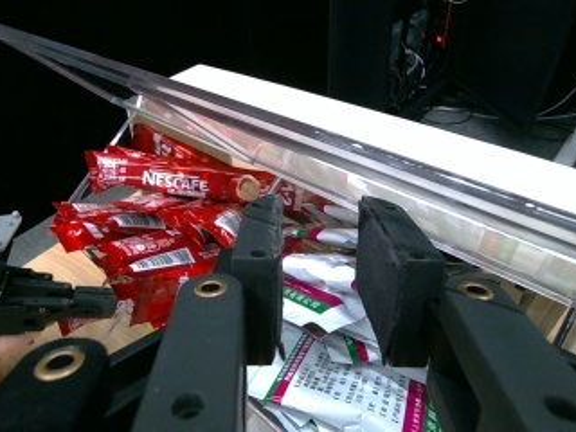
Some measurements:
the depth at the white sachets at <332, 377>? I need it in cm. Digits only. 15.6
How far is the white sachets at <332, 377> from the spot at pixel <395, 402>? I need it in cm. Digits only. 2.5
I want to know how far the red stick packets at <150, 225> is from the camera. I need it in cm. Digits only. 21.5
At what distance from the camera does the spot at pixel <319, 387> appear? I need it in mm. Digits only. 150
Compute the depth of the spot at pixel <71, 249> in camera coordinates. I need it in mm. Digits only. 205
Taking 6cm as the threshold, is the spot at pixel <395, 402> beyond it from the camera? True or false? True
